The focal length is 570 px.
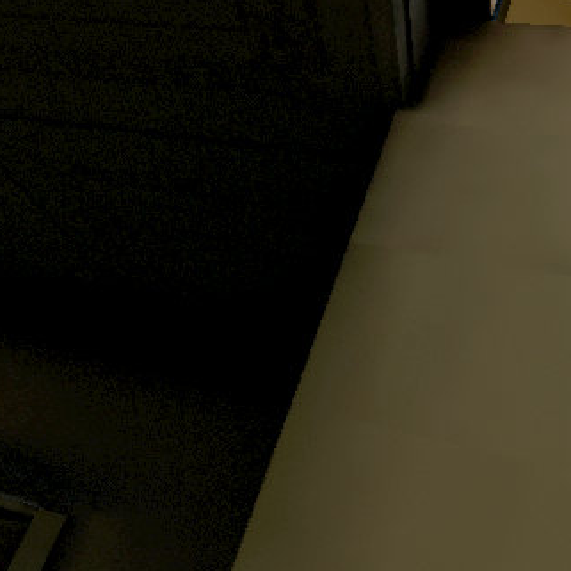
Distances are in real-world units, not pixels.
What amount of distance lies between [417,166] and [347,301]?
0.75 feet

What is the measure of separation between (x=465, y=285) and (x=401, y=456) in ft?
0.72

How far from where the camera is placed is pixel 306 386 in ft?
2.12

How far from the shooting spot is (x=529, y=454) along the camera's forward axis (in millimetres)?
537

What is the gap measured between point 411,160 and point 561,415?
40cm

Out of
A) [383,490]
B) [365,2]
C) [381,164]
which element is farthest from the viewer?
[381,164]

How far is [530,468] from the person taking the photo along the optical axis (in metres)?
0.53

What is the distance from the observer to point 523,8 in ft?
7.64

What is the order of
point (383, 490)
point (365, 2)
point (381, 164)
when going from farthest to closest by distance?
point (381, 164), point (365, 2), point (383, 490)

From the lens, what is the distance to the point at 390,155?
800 mm

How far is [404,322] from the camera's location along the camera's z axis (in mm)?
656

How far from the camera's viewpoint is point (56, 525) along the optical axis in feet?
5.55

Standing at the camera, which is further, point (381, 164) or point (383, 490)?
point (381, 164)

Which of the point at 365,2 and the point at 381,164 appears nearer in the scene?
the point at 365,2

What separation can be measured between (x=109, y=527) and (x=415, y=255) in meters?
1.39

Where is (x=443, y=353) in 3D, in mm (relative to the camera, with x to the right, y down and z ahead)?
(182, 78, 622)

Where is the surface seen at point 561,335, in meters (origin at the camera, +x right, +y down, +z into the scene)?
(0.31, 0.06, 0.59)

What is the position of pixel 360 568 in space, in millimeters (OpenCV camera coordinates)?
(74, 277, 528)

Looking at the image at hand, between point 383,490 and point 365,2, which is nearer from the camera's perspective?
point 383,490

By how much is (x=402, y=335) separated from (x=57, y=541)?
1.45m

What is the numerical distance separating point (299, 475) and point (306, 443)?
4cm

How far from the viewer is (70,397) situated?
1.96 meters

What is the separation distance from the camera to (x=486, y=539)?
20.0 inches
